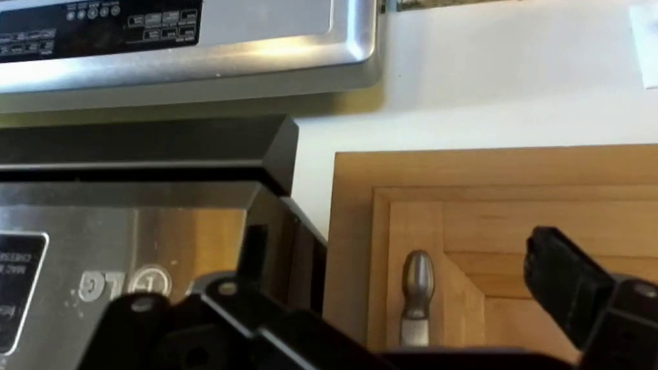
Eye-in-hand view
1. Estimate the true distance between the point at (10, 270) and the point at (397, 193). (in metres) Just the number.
0.185
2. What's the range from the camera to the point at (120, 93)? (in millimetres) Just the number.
619
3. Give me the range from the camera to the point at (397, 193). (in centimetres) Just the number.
25.9
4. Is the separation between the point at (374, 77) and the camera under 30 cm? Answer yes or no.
no
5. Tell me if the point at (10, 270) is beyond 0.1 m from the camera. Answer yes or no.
yes
